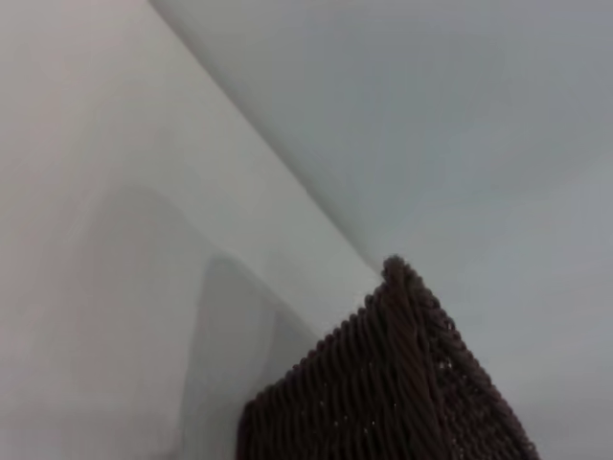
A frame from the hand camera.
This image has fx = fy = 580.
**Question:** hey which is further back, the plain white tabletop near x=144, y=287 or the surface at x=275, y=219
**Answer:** the surface at x=275, y=219

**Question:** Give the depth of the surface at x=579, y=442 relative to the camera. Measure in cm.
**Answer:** approx. 83.2 centimetres

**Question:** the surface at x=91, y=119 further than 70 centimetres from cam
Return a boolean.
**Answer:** false

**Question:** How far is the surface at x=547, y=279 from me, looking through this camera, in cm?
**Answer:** approx. 56.7 centimetres

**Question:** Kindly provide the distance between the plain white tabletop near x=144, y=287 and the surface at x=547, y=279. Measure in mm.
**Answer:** approx. 433 millimetres

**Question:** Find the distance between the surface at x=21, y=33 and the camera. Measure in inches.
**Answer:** approx. 9.9 inches

